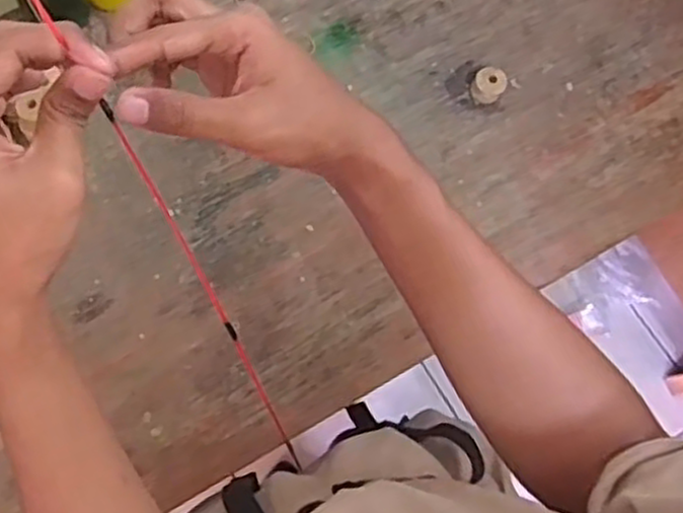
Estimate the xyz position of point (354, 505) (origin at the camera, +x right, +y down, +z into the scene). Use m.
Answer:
(0.005, 0.134, 0.418)

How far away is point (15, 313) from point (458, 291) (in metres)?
0.217

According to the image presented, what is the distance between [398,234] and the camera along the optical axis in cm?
38.9

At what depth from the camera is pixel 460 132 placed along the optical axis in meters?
0.732

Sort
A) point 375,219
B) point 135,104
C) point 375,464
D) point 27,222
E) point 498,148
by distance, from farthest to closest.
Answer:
point 498,148 > point 375,464 > point 375,219 > point 135,104 > point 27,222

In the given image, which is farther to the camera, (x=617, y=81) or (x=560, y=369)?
(x=617, y=81)

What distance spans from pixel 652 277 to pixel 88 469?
1.285 meters

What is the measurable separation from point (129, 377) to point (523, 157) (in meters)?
0.413

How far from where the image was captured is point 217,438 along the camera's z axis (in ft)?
2.056

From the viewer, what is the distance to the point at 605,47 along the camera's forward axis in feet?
2.527

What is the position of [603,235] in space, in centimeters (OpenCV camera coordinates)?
(23.1, -2.0, 71.8)

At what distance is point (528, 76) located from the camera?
751mm

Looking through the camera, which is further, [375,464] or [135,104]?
[375,464]

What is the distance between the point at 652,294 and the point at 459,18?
869 mm

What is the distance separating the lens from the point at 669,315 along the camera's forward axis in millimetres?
1438

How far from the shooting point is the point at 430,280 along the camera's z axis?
0.400m

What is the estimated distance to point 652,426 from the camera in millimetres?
414

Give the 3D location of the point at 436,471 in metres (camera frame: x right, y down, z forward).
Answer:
(0.062, 0.146, 0.536)

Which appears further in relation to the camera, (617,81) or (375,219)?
(617,81)

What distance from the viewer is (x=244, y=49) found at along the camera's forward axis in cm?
33.7

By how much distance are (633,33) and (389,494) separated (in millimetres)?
560

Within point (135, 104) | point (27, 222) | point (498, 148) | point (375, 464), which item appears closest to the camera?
point (27, 222)

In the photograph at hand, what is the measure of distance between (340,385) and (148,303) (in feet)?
0.601
